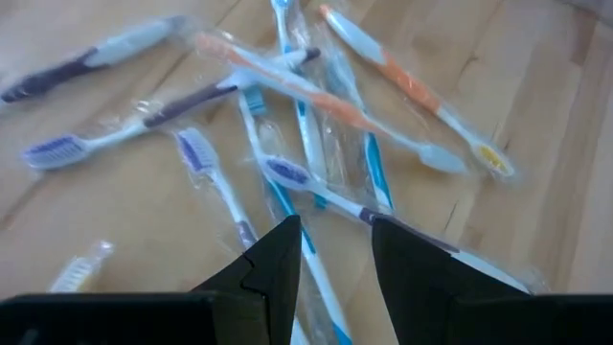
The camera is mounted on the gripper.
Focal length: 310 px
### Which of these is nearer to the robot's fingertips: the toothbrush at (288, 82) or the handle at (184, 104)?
toothbrush

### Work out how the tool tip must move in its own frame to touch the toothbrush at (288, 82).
0.023 m to the left, 0.043 m up and 0.107 m forward

